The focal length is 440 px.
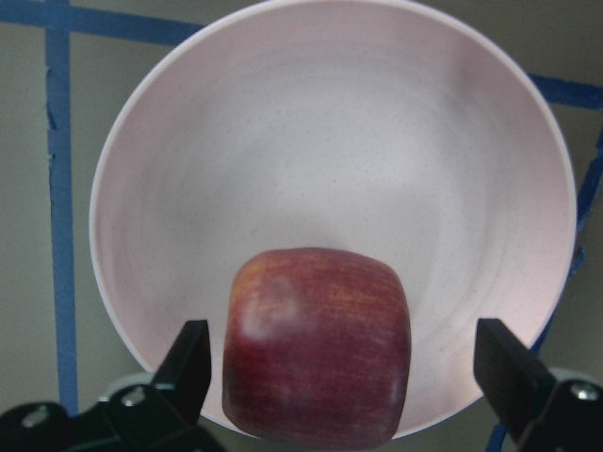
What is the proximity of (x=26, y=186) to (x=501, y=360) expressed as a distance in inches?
7.98

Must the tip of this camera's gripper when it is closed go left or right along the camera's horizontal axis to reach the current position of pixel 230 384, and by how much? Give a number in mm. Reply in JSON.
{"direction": "left", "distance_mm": 38}

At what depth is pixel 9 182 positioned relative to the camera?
0.644 ft

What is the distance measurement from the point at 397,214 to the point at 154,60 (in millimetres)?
122

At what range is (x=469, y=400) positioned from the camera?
203 millimetres

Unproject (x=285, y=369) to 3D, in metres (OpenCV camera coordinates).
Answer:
(-0.008, 0.046, 0.140)

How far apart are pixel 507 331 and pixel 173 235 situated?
0.139 metres

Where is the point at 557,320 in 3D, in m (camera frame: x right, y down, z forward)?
(0.126, 0.049, 0.224)

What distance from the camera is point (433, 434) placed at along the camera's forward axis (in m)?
0.248

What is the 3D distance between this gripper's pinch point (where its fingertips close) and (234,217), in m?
0.073

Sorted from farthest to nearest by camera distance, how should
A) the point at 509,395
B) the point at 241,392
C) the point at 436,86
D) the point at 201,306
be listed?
the point at 201,306 > the point at 436,86 > the point at 241,392 > the point at 509,395

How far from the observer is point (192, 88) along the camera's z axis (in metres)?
0.167

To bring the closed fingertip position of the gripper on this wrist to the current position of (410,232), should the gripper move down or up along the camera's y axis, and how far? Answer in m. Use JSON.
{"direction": "up", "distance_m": 0.035}

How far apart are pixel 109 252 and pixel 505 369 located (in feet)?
0.496

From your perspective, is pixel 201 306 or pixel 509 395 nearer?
pixel 509 395

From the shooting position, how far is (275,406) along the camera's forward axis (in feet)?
0.465

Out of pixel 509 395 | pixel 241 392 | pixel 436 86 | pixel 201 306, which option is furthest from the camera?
pixel 201 306

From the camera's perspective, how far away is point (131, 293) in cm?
19.1

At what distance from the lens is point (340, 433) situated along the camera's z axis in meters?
0.142

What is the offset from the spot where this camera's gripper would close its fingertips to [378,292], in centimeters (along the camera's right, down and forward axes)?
(1.2, -1.5, -0.8)

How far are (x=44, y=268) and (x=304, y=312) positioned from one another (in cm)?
14.3

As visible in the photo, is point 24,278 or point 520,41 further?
point 24,278

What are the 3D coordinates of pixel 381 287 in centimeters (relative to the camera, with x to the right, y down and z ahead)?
(2.5, 2.2, 15.3)

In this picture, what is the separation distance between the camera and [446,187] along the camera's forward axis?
0.194m

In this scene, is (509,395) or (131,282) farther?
(131,282)

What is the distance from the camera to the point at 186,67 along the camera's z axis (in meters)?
0.159

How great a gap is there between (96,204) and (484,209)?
0.162m
